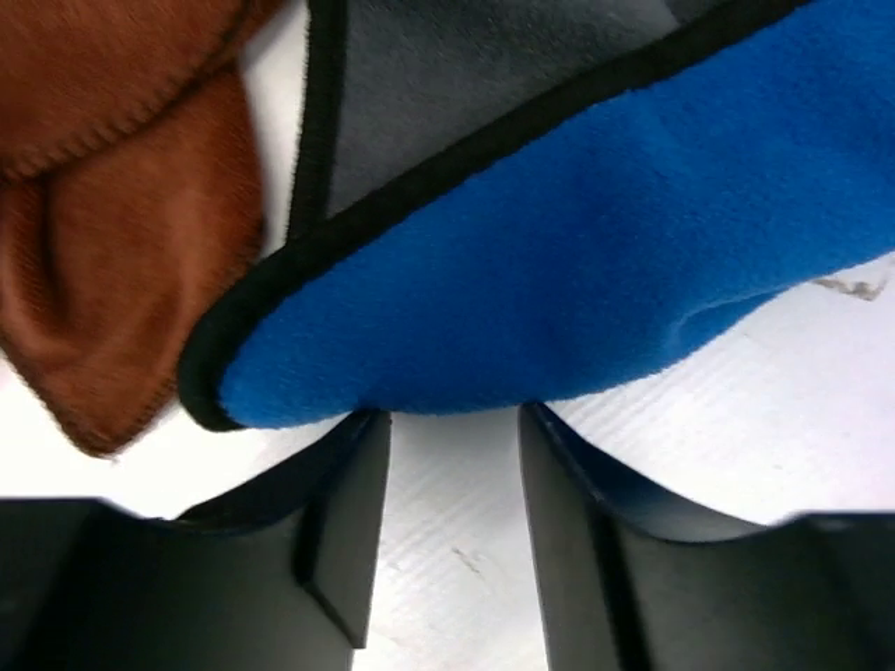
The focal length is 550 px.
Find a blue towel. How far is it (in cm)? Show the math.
Pixel: (592, 257)
Edges: (513, 153), (631, 380)
Span in pixels = √((631 - 513)² + (380 - 153)²) = 256 px
Actual span ≈ 6.0 cm
Depth = focal length · actual span / span in pixels = 550 · 6.0 / 256 = 12.9 cm
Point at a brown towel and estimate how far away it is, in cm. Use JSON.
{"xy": [122, 241], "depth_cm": 14.3}
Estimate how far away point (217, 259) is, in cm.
14.0
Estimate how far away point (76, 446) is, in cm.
14.5
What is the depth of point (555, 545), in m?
0.096
